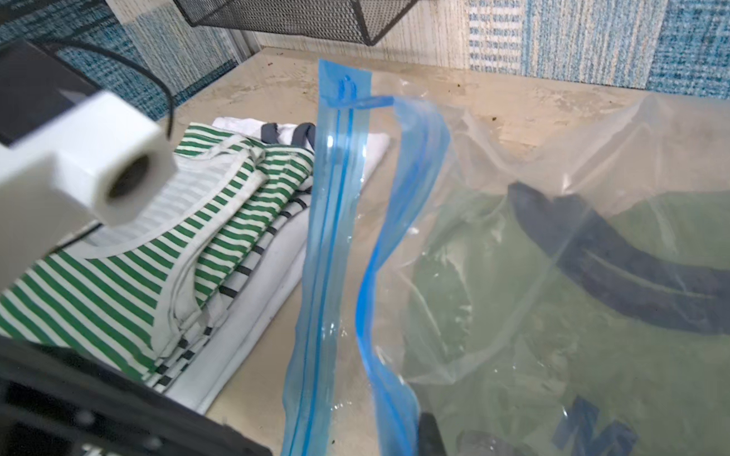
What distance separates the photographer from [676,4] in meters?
0.298

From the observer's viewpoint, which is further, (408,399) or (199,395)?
(199,395)

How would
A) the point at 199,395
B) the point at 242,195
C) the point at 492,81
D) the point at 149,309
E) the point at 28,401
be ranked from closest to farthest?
the point at 28,401 < the point at 199,395 < the point at 149,309 < the point at 242,195 < the point at 492,81

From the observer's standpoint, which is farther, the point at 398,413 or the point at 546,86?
the point at 546,86

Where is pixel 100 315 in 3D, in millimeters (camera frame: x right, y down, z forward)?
(-190, 60, 301)

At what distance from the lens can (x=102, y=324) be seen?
0.296 metres

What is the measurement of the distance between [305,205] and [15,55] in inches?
8.66

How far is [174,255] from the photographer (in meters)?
0.321

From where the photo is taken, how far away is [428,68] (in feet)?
1.573

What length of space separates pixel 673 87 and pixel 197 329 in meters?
0.463

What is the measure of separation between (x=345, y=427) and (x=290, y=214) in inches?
6.91

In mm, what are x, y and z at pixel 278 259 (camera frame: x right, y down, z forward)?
(-67, 24, 314)

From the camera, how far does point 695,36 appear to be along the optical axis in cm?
30.2

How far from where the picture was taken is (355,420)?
0.220m

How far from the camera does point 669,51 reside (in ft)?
1.049

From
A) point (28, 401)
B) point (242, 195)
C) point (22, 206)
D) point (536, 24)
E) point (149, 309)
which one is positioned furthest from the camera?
point (536, 24)

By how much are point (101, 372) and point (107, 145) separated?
68 mm

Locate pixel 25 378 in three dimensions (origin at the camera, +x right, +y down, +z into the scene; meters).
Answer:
(-0.068, 0.029, 0.086)

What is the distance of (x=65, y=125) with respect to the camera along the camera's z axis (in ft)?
0.417

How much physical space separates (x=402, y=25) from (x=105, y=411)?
49.9cm

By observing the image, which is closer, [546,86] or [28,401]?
[28,401]

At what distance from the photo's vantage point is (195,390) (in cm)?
25.6

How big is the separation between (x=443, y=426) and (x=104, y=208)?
17.2cm
